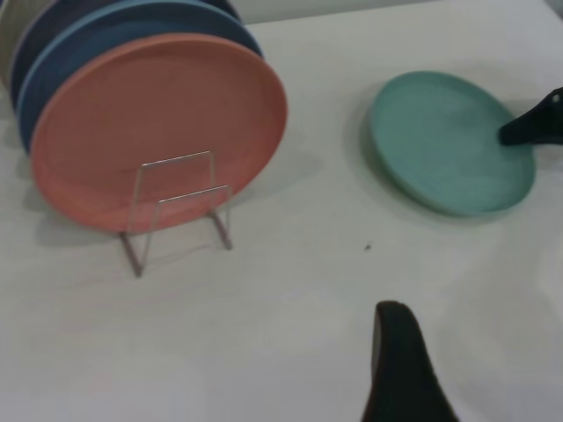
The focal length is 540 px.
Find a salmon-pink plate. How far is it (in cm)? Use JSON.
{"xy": [163, 97], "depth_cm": 39.2}
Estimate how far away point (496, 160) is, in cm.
63.0
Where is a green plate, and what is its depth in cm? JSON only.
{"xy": [436, 123], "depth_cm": 64.1}
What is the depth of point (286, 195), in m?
0.54
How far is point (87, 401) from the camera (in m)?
0.40
